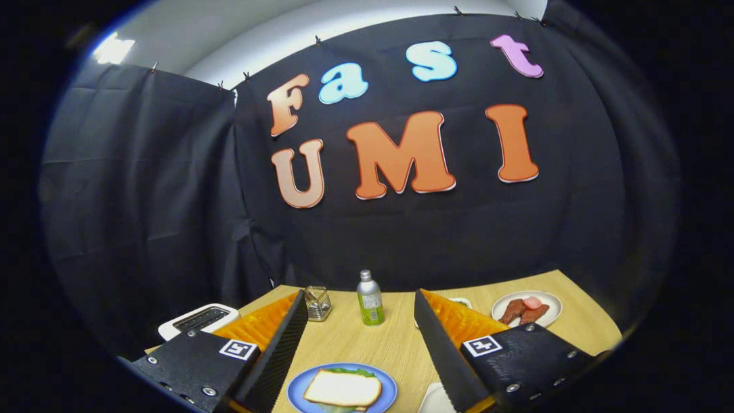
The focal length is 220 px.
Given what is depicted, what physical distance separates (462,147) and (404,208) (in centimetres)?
32.5

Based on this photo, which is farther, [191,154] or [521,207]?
[191,154]

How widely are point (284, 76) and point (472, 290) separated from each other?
1.428 metres

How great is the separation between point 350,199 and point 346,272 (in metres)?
0.380

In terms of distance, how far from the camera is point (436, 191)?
0.741 m

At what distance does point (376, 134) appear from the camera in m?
0.790

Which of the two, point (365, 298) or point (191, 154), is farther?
point (191, 154)

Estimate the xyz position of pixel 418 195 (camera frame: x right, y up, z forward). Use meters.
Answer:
(0.181, 0.045, 0.772)

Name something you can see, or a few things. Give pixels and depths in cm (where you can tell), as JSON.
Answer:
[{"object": "white plate", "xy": [550, 300]}, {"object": "blue plate", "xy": [300, 402]}, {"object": "white tray", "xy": [436, 406]}, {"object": "small clear container", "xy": [317, 302]}, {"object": "small bottle", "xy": [369, 298], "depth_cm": 54.3}, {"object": "white toaster", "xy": [196, 319], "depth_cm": 33.7}]

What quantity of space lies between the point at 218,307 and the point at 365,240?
0.617m

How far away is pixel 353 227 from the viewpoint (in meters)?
0.898

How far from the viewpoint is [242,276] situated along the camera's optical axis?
102.9 cm

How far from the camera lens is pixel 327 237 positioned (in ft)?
3.162

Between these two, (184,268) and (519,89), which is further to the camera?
(184,268)

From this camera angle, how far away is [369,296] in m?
0.542

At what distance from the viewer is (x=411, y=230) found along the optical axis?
2.631 feet

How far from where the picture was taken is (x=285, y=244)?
1.098 meters

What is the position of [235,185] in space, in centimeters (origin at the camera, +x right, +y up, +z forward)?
(-74.1, 13.7, 109.9)
